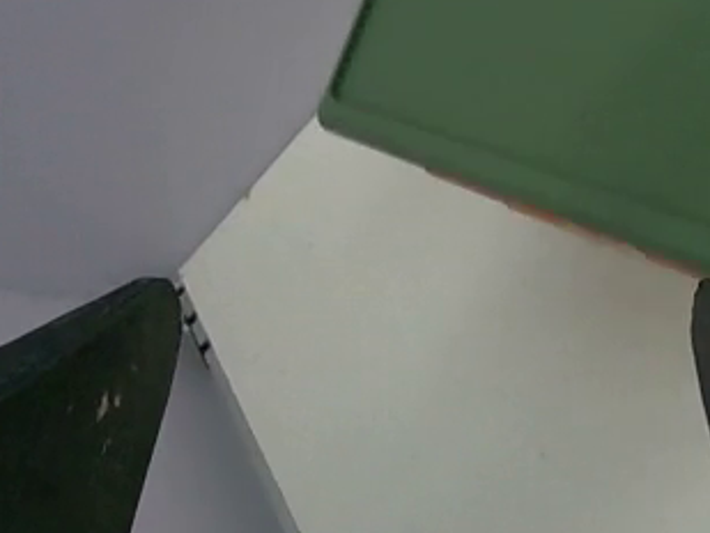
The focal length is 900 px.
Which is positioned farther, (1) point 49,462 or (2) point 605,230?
(2) point 605,230

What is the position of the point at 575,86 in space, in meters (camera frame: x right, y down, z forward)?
(0.072, -0.059, 0.284)

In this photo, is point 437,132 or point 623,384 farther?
point 623,384

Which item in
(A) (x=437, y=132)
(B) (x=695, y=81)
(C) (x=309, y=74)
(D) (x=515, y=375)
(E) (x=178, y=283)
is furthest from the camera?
(E) (x=178, y=283)

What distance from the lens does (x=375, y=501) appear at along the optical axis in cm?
58.1

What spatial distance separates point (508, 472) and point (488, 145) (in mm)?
276

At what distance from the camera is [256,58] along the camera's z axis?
2.010ft

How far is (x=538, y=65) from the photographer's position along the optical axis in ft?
0.966

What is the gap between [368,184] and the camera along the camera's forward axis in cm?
62.7

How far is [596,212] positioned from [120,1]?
0.366 metres

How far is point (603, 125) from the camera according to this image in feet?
0.905

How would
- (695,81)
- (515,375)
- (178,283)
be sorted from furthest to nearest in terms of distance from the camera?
1. (178,283)
2. (515,375)
3. (695,81)

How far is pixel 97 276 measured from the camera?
71.2cm

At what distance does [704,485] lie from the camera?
44.9cm

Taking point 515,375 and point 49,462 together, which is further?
point 515,375

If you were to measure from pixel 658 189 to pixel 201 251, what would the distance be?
511 millimetres

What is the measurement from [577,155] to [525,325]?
10.28 inches

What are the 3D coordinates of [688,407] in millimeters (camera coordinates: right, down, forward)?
(175, 74, 459)

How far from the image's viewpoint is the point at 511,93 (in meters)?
0.300

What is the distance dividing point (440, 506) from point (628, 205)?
32.8cm

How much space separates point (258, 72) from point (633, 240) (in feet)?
1.341

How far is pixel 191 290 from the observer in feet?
2.386

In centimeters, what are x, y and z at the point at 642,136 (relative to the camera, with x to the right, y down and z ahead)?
(8.8, -4.0, 26.7)
